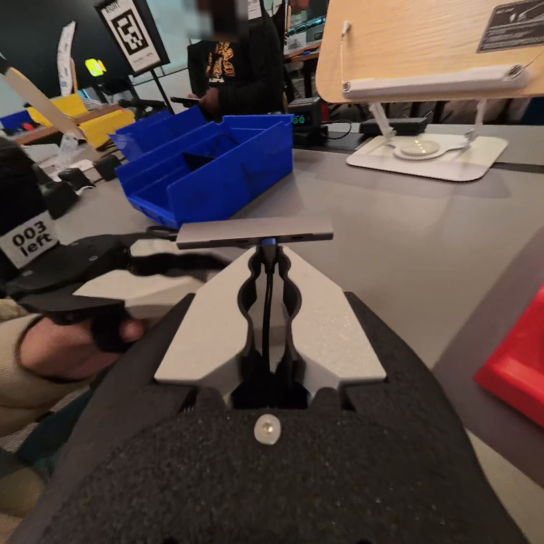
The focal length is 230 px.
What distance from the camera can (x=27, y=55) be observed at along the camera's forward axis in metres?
2.366

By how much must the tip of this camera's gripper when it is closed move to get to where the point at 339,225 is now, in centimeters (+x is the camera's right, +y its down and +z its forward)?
(10.0, -5.3, 18.5)

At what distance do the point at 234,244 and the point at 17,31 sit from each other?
4.037 metres

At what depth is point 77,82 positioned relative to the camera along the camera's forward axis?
106.13 inches

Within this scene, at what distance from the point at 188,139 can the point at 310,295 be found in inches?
21.39

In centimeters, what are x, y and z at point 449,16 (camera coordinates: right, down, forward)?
(21.2, -30.7, 27.3)

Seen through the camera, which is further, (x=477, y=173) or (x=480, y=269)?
(x=477, y=173)

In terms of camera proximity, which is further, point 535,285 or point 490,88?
point 490,88

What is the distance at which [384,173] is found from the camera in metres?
0.410

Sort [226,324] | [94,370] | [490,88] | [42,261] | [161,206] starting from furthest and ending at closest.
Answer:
[161,206] > [490,88] > [94,370] > [42,261] > [226,324]

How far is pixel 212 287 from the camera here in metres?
0.098

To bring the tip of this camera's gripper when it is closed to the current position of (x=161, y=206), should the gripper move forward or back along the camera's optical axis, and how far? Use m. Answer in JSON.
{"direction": "forward", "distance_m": 0.351}

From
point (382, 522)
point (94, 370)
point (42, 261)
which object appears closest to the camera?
point (382, 522)

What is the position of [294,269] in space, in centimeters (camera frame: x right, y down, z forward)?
(1.1, -0.1, 11.0)

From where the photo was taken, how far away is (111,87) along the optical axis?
2.841 metres

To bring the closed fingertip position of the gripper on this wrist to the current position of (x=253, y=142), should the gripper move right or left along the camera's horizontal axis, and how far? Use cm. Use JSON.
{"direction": "left", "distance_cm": 3.0}

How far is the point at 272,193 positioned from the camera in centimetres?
44.9

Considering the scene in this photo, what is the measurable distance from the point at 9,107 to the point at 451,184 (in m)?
5.388

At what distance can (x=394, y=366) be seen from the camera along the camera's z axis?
6.7 cm

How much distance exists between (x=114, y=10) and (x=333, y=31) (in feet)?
5.383

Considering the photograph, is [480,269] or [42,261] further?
[480,269]

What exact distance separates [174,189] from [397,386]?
33.6cm

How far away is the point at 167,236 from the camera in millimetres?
197

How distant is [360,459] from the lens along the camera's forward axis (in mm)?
45

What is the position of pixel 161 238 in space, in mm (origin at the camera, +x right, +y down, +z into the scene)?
(-96, -29, 198)

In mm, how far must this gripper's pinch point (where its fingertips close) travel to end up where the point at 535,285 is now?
259

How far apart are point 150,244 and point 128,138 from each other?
799 mm
